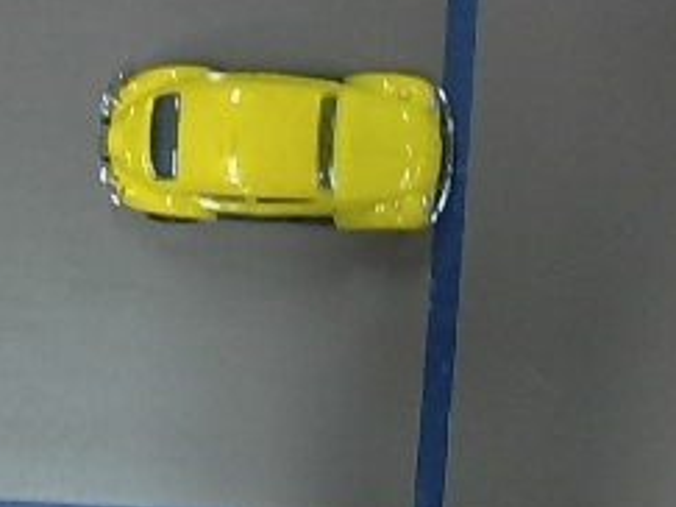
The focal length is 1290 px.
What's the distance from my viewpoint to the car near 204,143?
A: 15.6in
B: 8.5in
A
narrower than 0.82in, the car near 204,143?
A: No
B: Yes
A
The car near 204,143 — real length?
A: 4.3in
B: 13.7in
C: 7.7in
A
